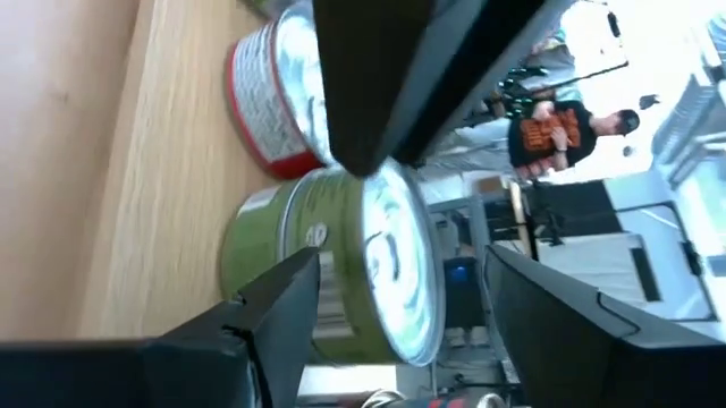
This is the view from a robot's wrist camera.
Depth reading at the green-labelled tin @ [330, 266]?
approximately 11.9 centimetres

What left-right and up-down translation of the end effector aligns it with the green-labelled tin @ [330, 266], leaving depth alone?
2.1 centimetres left, then 0.5 centimetres down

